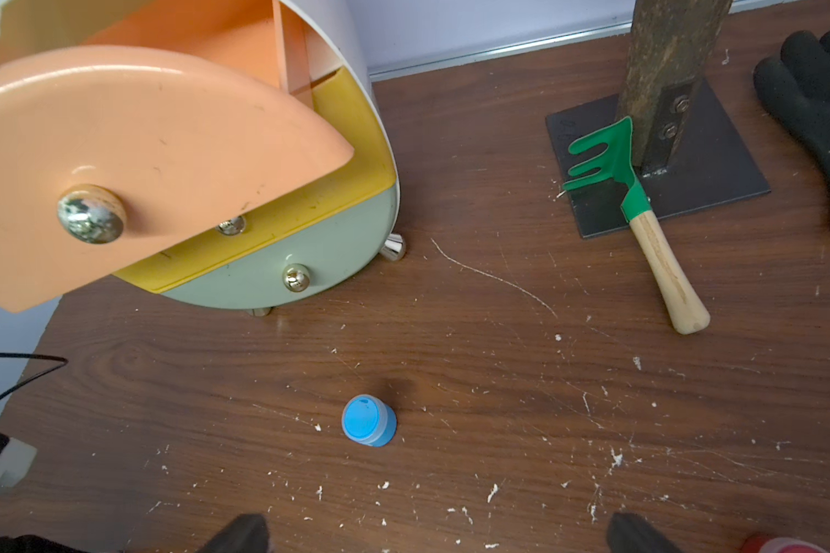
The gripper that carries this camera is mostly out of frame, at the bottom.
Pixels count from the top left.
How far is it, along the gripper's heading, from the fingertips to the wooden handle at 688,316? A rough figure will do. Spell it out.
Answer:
One hundred seventy-six millimetres
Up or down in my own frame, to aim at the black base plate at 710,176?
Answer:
Up
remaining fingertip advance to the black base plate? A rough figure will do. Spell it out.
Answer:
Two hundred seventy-one millimetres
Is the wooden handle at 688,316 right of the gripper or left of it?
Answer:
Right
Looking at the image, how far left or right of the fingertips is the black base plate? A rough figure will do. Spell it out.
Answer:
Right: two hundred forty-three millimetres
